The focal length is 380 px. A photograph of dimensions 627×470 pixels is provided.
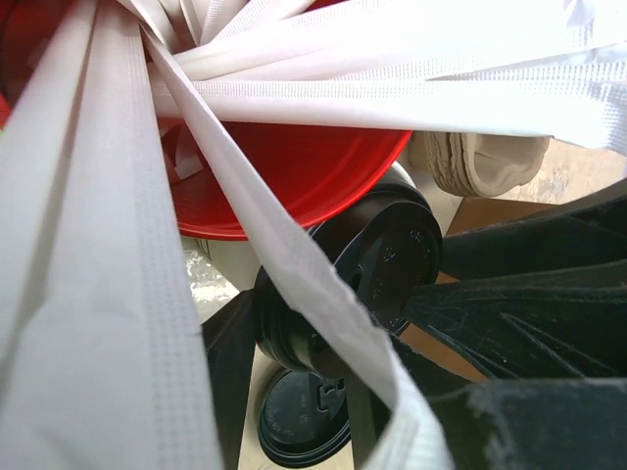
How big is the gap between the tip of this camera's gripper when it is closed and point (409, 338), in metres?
0.213

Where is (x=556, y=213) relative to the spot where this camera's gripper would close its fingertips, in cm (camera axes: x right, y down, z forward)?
(10.6, -3.4, 0.8)

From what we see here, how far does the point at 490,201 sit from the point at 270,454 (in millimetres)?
283

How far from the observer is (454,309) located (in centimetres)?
13.8

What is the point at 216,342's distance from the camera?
0.305 feet

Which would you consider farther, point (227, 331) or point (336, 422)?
point (336, 422)

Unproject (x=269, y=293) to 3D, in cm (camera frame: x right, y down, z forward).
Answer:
(-1.7, 1.9, 12.8)

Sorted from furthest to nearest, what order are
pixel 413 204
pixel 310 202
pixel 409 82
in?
pixel 413 204 > pixel 310 202 > pixel 409 82

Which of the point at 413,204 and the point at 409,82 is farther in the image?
the point at 413,204

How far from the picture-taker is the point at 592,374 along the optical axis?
12.0 centimetres

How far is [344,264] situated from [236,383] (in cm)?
5.1

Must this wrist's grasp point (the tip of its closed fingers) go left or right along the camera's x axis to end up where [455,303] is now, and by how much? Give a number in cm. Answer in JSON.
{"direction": "right", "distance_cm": 5.7}

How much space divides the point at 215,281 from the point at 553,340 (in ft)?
0.603

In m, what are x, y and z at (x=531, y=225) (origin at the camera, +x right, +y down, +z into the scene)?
(0.090, -0.005, 0.161)

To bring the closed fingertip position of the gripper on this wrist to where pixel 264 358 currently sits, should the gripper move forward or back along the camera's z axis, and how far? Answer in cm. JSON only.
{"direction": "forward", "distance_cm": 12.0}

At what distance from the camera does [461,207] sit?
366 millimetres

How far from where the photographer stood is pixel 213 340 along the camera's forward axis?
9.5 centimetres

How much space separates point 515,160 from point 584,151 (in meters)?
0.287

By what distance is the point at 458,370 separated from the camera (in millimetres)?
288

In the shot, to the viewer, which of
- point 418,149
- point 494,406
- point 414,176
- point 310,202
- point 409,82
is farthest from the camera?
point 414,176

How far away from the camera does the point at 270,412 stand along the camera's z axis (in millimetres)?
275

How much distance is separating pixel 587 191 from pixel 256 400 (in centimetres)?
52.2

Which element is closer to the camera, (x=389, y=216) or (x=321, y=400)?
(x=389, y=216)

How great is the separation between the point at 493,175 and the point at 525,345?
177 mm

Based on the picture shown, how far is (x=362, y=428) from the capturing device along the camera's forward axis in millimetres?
82

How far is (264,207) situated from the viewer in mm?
90

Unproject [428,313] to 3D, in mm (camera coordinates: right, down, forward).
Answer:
(41, 29, 144)
